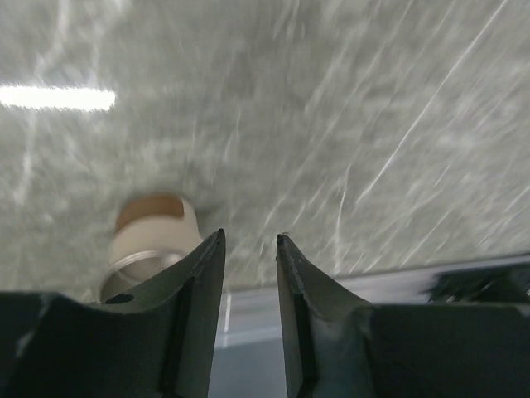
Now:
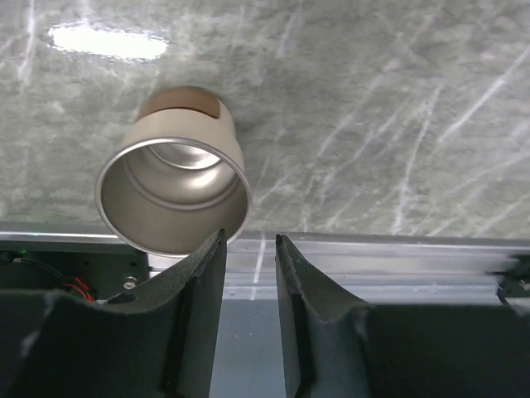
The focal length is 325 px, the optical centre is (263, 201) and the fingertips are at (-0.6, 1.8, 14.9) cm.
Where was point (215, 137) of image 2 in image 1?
[182, 239]
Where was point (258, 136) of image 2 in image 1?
[215, 219]
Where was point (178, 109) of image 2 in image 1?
[150, 215]
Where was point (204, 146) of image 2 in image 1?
[175, 251]
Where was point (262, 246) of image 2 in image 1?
[229, 300]
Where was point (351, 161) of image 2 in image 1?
[291, 226]
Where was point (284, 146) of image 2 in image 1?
[237, 222]
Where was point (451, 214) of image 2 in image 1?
[378, 253]
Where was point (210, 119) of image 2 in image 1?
[176, 221]
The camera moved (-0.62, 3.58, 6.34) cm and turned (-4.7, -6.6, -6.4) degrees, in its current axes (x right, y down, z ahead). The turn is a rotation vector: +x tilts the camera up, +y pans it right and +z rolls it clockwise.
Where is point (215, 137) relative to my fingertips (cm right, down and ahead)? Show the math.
Match in image 1: (182, 239)
Lens distortion: small
Corrected for the turn = (182, 239) rotated by (4.7, 6.6, 6.4) degrees = (219, 205)
Disparity in y = 205 - 137 = 68 px
Pixels from centre = 205 - 201 = 4 px
Depth = (focal length * move down - pixels from centre * move ahead) / disparity = (325 * 3.58 - 4 * 6.34) / 68 = (1163.5 - 25.36) / 68 = 1138.14 / 68 = 16.7 cm
Right of the camera = (x - centre x) * depth / focal length = (215 - 263) * 16.7 / 325 = -2.5 cm
Down from the camera = (y - centre y) * depth / focal length = (137 - 201) * 16.7 / 325 = -3.3 cm
From the fingertips = (right, down, depth) - fingertips = (-2.5, -3.3, 16.7) - (-0.6, 1.8, 14.9) = (-1.9, -5.1, 1.8) cm
Between the fingers? no
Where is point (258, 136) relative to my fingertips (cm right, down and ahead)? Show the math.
Match in image 1: (215, 219)
Lens distortion: small
Corrected for the turn = (215, 219) rotated by (4.7, 6.6, 6.4) degrees = (253, 189)
Disparity in y = 189 - 136 = 53 px
Pixels from centre = 189 - 201 = -12 px
Depth = (focal length * move down - pixels from centre * move ahead) / disparity = (325 * 3.58 - (-12) * 6.34) / 53 = (1163.5 - (-76.08)) / 53 = 1239.58 / 53 = 23.4 cm
Right of the camera = (x - centre x) * depth / focal length = (258 - 263) * 23.4 / 325 = -0.4 cm
Down from the camera = (y - centre y) * depth / focal length = (136 - 201) * 23.4 / 325 = -4.7 cm
From the fingertips = (right, down, depth) - fingertips = (-0.4, -4.7, 23.4) - (-0.6, 1.8, 14.9) = (0.2, -6.5, 8.5) cm
Between the fingers? no
